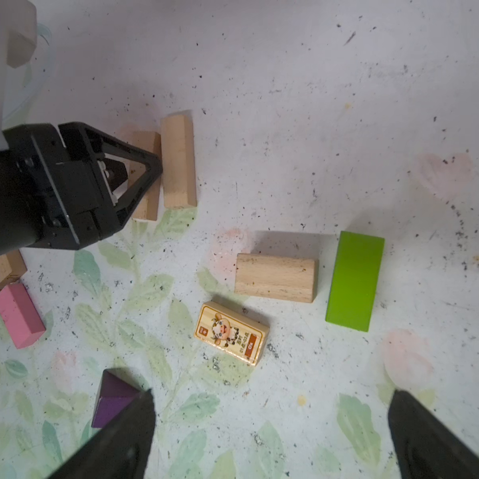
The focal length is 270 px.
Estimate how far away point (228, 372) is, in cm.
23.7
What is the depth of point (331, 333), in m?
0.214
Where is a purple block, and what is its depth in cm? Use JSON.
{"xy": [116, 391], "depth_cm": 25.1}
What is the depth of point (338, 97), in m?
0.214
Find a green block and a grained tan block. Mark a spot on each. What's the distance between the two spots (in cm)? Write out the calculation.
Green block: pixel (361, 248), depth ≈ 18.1 cm
Grained tan block: pixel (270, 276), depth ≈ 19.7 cm
Gap across the image ≈ 6.4 cm
Depth gap = 19.7 - 18.1 = 1.6 cm
Distance = √(gap across the image² + depth gap²) = √(6.4² + 1.6²) = 6.6 cm
